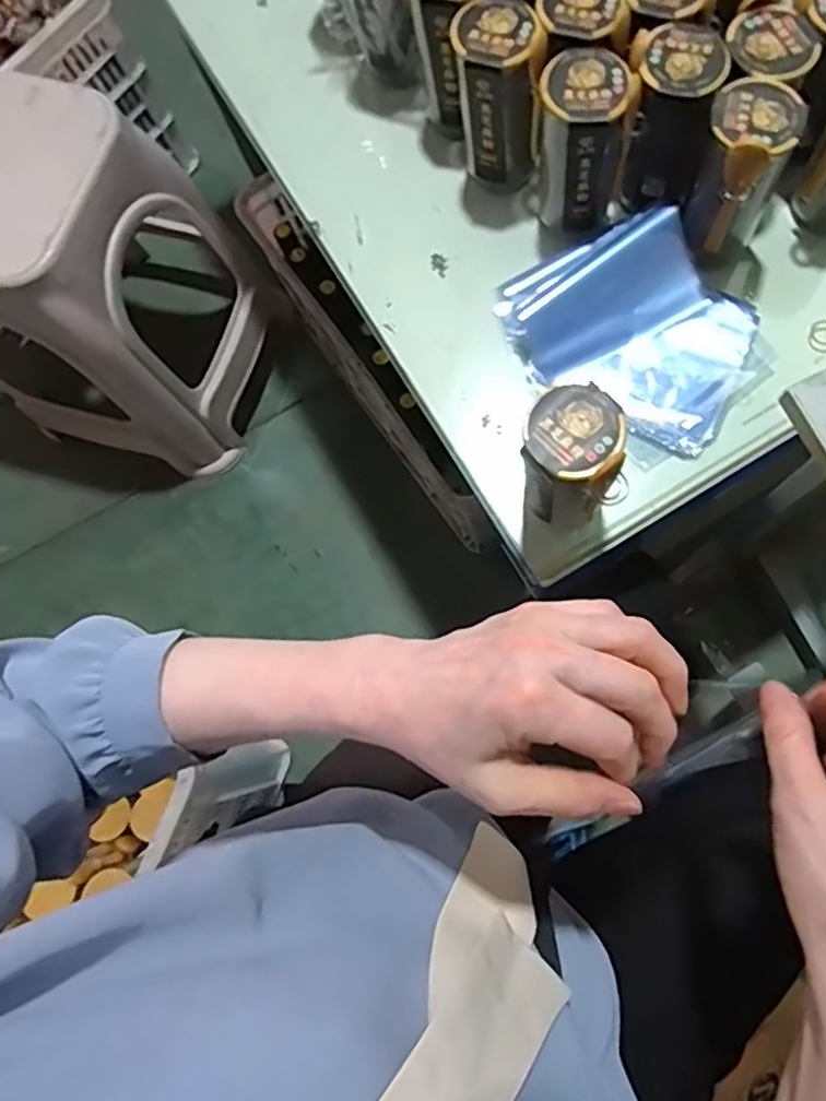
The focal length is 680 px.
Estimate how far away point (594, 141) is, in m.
0.522
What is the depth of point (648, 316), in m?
0.555
